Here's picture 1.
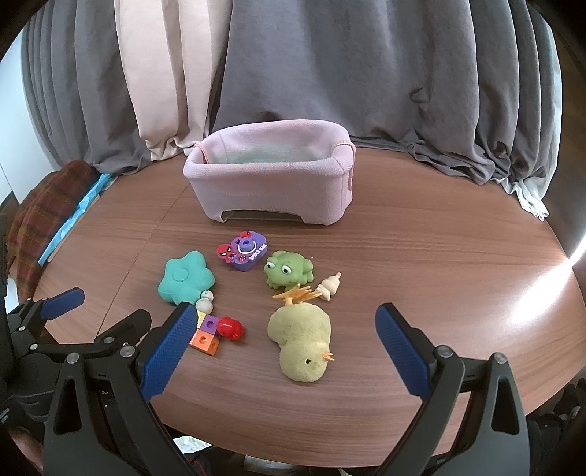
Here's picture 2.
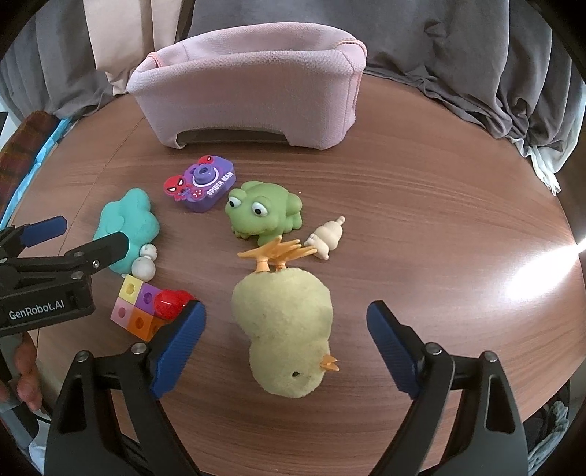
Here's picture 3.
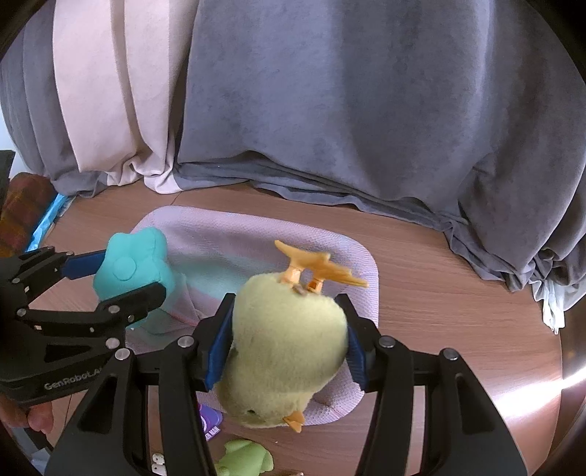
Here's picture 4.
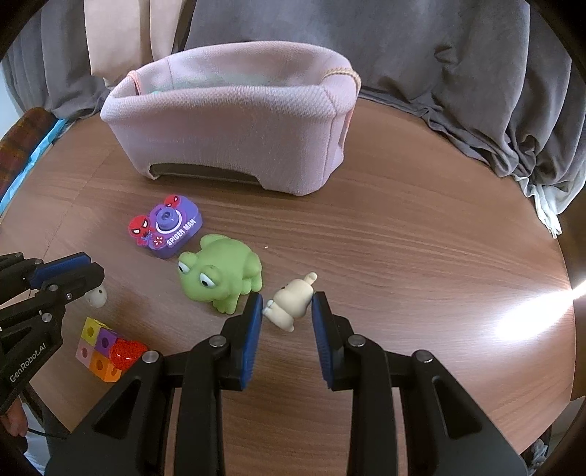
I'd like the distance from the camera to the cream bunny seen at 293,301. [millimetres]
123 mm
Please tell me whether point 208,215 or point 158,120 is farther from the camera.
point 208,215
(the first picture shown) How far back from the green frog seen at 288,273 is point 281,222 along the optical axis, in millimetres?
102 mm
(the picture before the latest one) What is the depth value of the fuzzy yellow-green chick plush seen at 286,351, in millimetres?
78 mm
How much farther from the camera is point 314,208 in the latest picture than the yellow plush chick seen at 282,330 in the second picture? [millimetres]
102 mm
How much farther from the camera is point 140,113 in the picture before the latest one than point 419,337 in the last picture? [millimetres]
115 mm
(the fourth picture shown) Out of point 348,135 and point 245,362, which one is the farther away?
point 348,135
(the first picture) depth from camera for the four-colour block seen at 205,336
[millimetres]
218 mm
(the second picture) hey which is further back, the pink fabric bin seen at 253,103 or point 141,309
the pink fabric bin seen at 253,103
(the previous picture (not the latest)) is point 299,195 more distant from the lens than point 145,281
yes
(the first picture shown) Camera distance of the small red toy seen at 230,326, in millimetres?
220 mm
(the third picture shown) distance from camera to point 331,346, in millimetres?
82 mm
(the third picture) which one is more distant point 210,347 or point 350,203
point 350,203
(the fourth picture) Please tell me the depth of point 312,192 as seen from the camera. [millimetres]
216 mm
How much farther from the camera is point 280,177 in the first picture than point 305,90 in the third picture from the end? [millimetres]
121 mm
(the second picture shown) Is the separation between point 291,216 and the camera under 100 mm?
no
